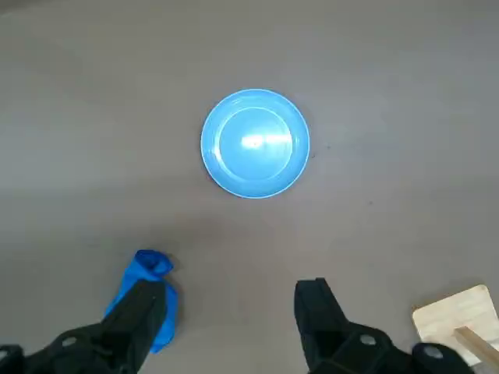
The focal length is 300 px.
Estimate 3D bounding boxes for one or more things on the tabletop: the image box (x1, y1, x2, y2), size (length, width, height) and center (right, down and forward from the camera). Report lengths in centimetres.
1. blue plate: [200, 89, 310, 199]; [19.5, 19.4, 1.8]; [1.1, -7.9, 56.4] cm

